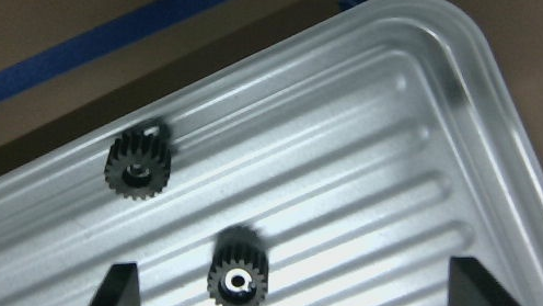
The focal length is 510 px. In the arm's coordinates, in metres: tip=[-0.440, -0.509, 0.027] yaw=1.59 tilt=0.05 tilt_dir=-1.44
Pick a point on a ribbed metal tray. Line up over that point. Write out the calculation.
Ribbed metal tray: pixel (364, 142)
Going straight down, the gripper lands at: (288, 233)
Gap right in the picture ≈ 0.028 m
Gap up in the picture ≈ 0.035 m
Picture right, in the arm's axes = (cos(yaw), sin(yaw)) = (cos(1.59), sin(1.59)) = (-0.019, 1.000)
Picture up, in the arm's axes = (-sin(yaw), cos(yaw)) = (-1.000, -0.019)
Move = gap right × picture right + gap up × picture up = 0.028 × (-0.019, 1.000) + 0.035 × (-1.000, -0.019) = (-0.036, 0.027) m
Target = tip + move = (-0.440, -0.509) + (-0.036, 0.027) = (-0.476, -0.482) m
Length of the move = √((-0.036)² + 0.027²) = 0.045 m
Lined up before moving (within 0.02 m)? 0.045 ≥ 0.02, so no
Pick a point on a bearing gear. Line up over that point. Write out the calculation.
Bearing gear: pixel (137, 169)
Going straight down, the gripper lands at: (288, 233)
Gap right in the picture ≈ -0.052 m
Gap up in the picture ≈ 0.029 m
Picture right, in the arm's axes = (cos(yaw), sin(yaw)) = (cos(1.59), sin(1.59)) = (-0.019, 1.000)
Picture up, in the arm's axes = (-sin(yaw), cos(yaw)) = (-1.000, -0.019)
Move = gap right × picture right + gap up × picture up = -0.052 × (-0.019, 1.000) + 0.029 × (-1.000, -0.019) = (-0.028, -0.053) m
Target = tip + move = (-0.440, -0.509) + (-0.028, -0.053) = (-0.468, -0.562) m
Length of the move = √((-0.028)² + (-0.053)²) = 0.060 m
Lined up before moving (within 0.02 m)? 0.060 ≥ 0.02, so no
